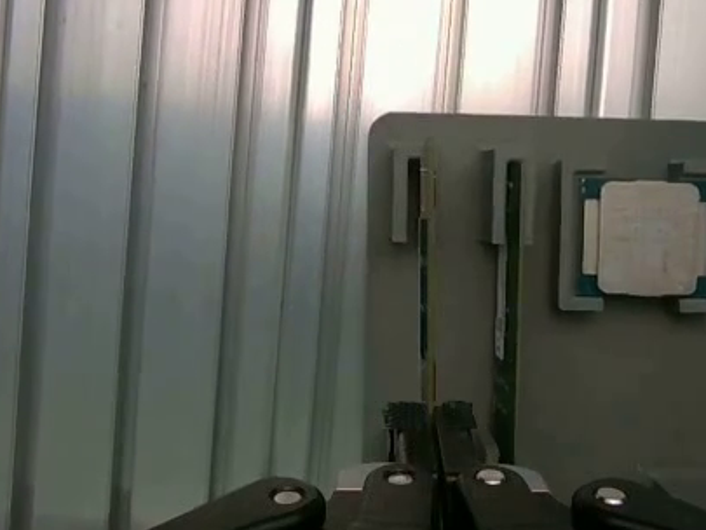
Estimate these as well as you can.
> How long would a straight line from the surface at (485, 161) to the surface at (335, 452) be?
Roughly 13.0 cm
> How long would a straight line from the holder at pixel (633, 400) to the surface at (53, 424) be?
Roughly 23.0 cm
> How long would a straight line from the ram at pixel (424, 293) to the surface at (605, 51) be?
Roughly 12.2 cm
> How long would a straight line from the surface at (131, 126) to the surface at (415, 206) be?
Roughly 11.8 cm
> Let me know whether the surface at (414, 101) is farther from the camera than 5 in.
Yes
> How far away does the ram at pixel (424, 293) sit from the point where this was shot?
Roughly 26.6 cm
